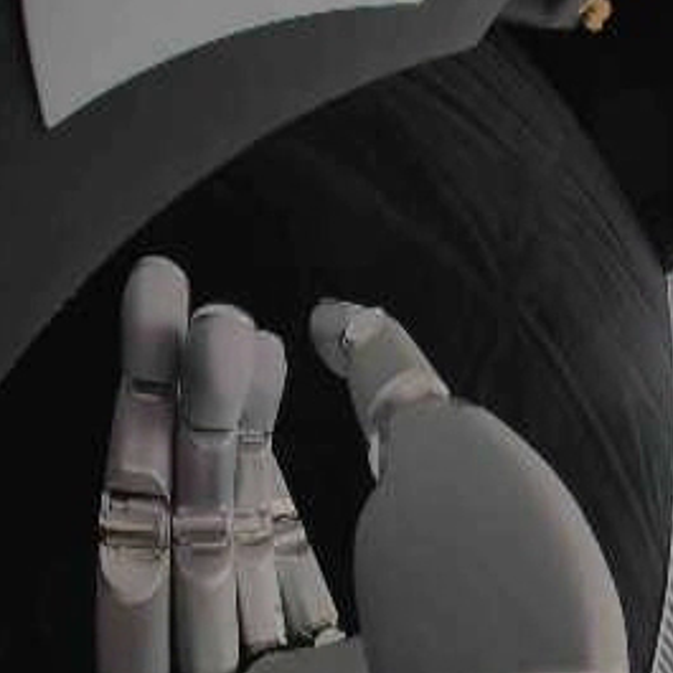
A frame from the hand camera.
In terms of distance from the camera, by what margin does point [613, 295] exceed point [628, 537]?
[a] 0.92 meters
[b] 0.43 meters
b
distance from camera to point [557, 397]?
[a] 0.27 meters
[b] 1.06 meters
[c] 0.53 meters
[d] 0.14 meters
b
Judging by depth only, is point [290, 168] nearer to the viewer than point [554, 331]?
[a] Yes
[b] No
a
